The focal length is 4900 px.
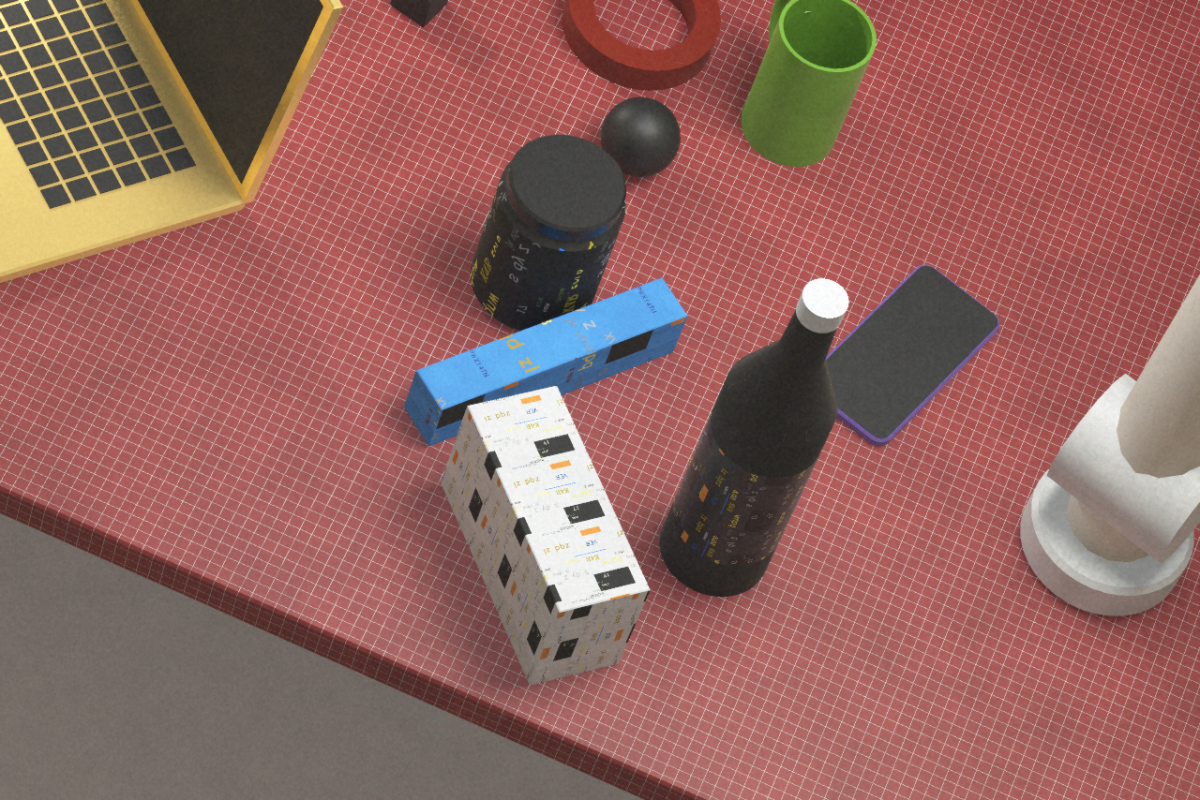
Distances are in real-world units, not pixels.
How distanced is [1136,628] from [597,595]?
1.374 feet

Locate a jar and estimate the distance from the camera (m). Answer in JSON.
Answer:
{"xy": [548, 230], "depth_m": 3.287}

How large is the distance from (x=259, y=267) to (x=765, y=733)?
0.48 meters

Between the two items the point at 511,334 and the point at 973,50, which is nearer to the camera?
the point at 511,334

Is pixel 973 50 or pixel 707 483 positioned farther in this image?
pixel 973 50

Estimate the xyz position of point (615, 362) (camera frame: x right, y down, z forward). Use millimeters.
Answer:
(11, -26, 3363)

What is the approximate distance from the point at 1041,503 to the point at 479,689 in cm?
42.3

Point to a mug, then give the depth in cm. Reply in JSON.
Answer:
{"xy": [807, 79], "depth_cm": 343.5}

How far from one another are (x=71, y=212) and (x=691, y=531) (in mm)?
481

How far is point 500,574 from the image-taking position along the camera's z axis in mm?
3233

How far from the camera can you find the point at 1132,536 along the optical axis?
10.794 feet

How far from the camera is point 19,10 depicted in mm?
3427

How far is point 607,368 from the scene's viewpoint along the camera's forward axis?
11.039 ft

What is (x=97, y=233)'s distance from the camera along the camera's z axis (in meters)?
3.34

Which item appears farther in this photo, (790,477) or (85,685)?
(85,685)

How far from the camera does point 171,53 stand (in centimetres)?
342.1

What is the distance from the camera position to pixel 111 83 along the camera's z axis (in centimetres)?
340.9

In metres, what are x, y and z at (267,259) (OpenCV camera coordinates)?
(-0.229, -0.096, 3.371)

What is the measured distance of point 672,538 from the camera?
328.2cm
